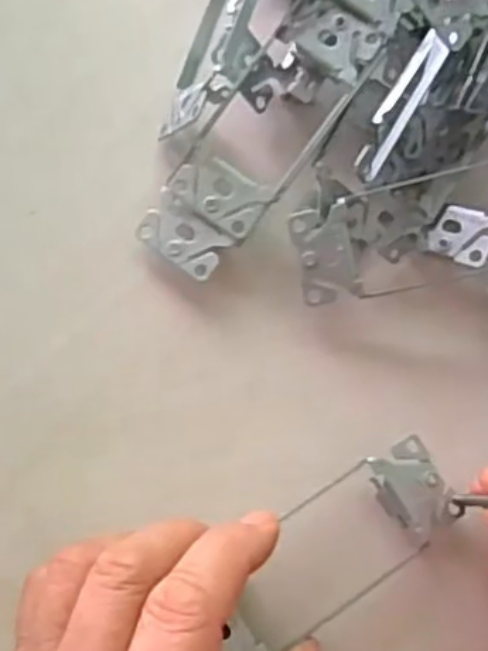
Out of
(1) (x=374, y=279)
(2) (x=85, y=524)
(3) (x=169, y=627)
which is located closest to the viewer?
(3) (x=169, y=627)

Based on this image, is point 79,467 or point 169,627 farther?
point 79,467

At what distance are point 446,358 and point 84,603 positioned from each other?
159mm

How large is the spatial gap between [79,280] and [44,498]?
80mm

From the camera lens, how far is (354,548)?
0.296 m

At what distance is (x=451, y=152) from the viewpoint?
32.2 cm

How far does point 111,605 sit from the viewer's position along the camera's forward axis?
0.228 meters

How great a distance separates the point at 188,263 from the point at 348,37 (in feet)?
0.314

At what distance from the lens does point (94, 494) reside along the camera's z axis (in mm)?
286

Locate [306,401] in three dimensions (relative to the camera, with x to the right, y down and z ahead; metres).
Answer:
(0.022, 0.028, 0.302)

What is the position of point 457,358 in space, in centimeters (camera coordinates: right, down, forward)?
(7.7, 1.3, 31.3)

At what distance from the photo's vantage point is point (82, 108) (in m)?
0.311

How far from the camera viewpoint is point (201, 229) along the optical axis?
297mm

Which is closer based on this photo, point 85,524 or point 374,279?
point 85,524

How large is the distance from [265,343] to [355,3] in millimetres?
121

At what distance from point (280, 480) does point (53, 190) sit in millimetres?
135

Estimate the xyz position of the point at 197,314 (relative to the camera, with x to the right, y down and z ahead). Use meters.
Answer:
(-0.018, -0.004, 0.302)

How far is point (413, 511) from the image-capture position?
29.0 cm

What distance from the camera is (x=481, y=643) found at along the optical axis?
11.58 inches

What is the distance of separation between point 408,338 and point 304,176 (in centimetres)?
7.1

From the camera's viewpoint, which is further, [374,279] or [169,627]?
[374,279]

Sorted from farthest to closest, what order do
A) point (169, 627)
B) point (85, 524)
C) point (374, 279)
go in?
point (374, 279) > point (85, 524) > point (169, 627)

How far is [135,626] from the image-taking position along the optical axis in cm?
22.8
